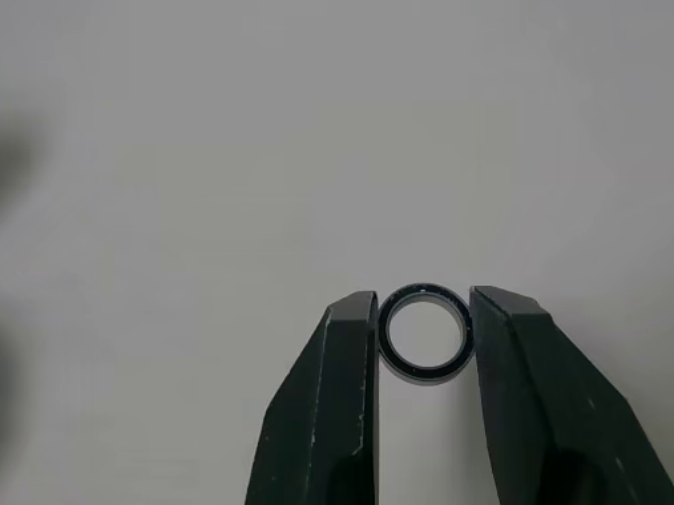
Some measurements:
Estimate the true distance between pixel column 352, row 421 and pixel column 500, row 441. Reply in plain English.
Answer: About 1.1 inches, straight-line.
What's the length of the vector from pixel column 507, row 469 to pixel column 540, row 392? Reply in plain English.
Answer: It's about 0.7 inches.
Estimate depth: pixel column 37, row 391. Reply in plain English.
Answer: It's roughly 5.9 inches from the lens.
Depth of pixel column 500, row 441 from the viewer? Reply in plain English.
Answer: Its depth is about 3.1 inches.
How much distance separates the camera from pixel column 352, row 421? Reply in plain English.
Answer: 2.5 inches, roughly.
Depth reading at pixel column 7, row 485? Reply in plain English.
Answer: About 5.3 inches from the camera.
